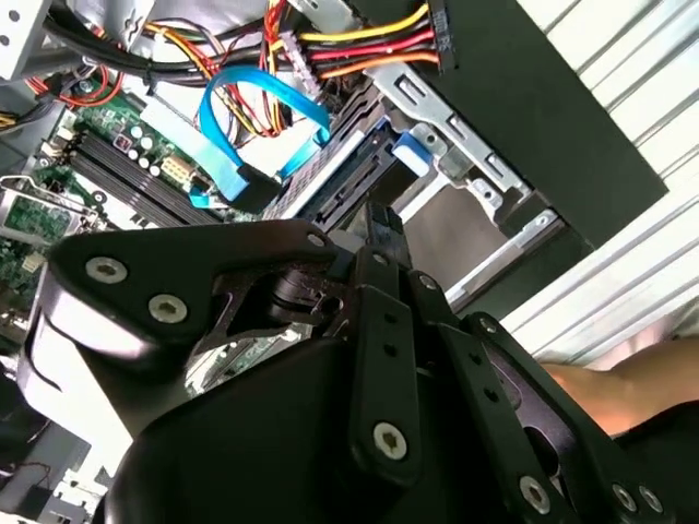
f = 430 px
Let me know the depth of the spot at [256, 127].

~27 cm

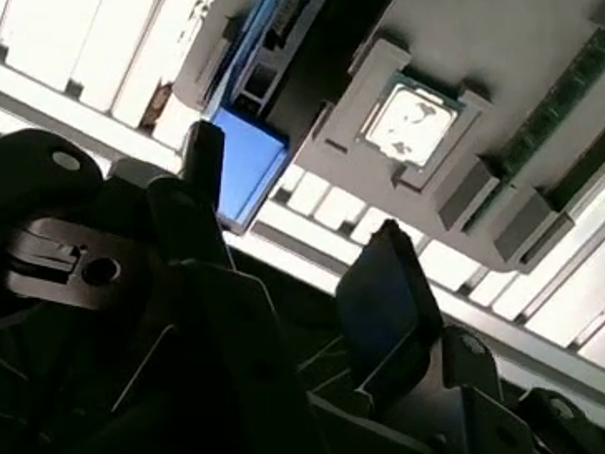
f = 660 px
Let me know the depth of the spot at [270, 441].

~7 cm

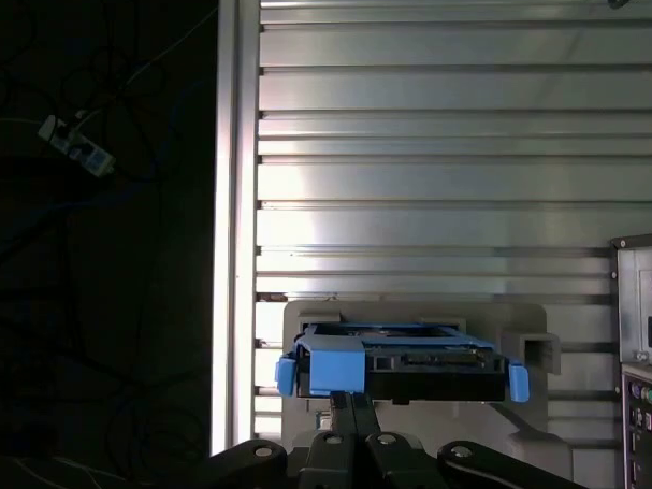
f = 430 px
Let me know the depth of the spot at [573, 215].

~36 cm

